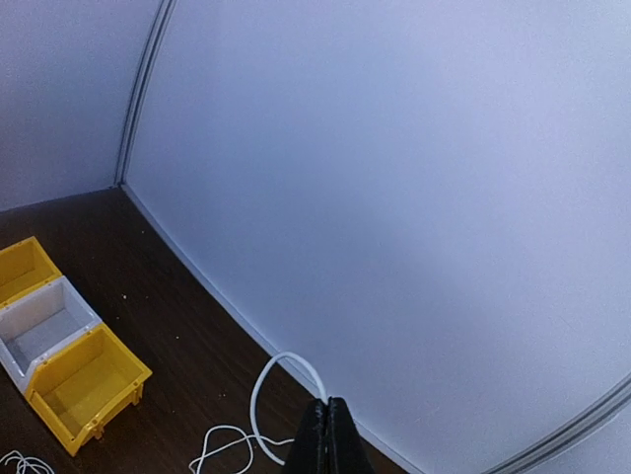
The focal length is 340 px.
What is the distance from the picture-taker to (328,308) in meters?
0.592

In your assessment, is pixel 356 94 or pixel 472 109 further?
pixel 356 94

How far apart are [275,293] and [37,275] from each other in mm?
496

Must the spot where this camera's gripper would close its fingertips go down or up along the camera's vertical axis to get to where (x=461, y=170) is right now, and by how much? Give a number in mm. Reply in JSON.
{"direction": "up", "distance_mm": 143}

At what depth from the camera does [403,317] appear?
521 millimetres

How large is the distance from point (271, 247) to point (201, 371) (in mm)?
270

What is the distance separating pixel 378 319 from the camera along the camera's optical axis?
54.7 cm

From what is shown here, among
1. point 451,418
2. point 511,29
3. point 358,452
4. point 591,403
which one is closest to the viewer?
point 358,452

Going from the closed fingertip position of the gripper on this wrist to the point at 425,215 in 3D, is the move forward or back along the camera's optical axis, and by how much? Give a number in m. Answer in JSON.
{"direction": "forward", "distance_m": 0.377}

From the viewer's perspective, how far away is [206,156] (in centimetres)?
66.6

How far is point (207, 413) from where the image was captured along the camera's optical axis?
1.621 feet

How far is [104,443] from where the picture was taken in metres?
0.359

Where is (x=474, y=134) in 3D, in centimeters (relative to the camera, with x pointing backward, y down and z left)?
(-40.6, -13.5, -20.9)

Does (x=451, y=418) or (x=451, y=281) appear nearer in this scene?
(x=451, y=281)

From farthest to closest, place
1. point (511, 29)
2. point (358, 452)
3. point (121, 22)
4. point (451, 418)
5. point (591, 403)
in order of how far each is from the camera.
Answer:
point (121, 22) → point (451, 418) → point (591, 403) → point (511, 29) → point (358, 452)

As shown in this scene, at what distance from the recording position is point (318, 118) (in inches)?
20.39

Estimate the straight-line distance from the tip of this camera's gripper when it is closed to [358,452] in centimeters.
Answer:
3.0

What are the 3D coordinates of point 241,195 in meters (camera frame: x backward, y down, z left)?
(-0.638, -0.077, 0.154)

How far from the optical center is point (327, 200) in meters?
0.545

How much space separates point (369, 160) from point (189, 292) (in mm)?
471

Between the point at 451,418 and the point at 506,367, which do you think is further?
the point at 451,418

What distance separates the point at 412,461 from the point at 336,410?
68.2 cm

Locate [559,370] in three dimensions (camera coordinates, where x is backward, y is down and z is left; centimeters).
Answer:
(-40.0, 21.2, -37.3)

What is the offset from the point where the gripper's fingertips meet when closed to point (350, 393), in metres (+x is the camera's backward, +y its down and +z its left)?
(-0.521, 0.260, -0.058)

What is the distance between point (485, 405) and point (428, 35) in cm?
59.3

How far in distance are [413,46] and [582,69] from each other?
0.791ft

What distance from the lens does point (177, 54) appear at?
25.71 inches
